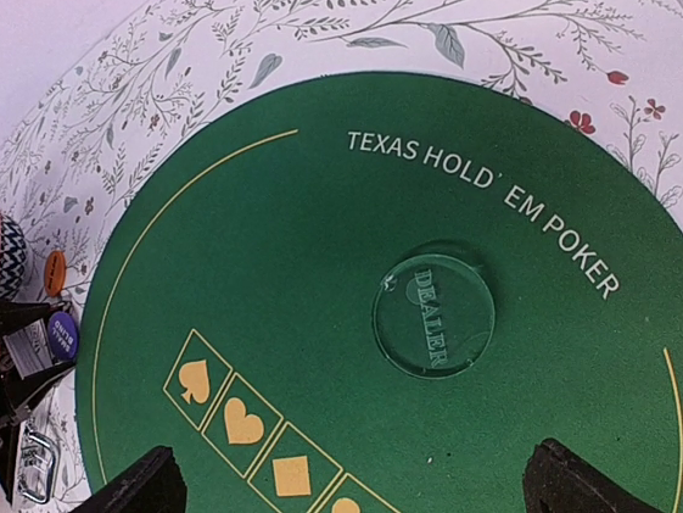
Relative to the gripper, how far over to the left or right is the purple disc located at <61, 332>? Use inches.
Left by 10.7in.

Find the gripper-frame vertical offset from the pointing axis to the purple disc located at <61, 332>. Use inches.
Down by 4.4in.

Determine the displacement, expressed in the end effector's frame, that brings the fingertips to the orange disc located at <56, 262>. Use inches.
Left by 11.7in, down by 2.5in, forward by 10.0in.

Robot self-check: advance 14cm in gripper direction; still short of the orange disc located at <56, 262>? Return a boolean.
True

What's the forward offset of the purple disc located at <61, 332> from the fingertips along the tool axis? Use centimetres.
20.3cm.

